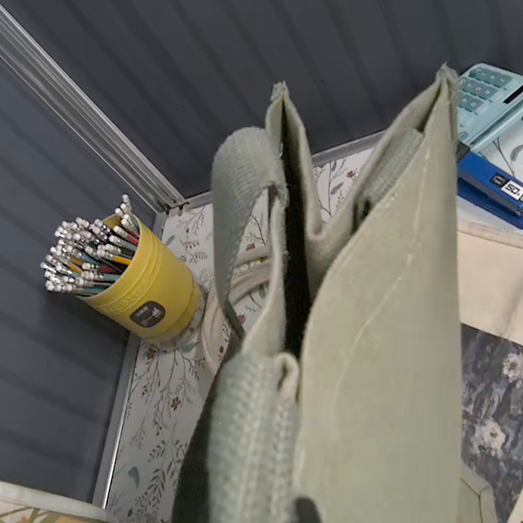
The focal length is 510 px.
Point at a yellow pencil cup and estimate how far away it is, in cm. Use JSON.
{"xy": [153, 299], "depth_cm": 60.3}
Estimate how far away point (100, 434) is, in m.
0.669
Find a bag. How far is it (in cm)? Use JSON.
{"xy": [313, 515], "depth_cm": 8.2}
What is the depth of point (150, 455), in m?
0.612
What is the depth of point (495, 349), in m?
0.449
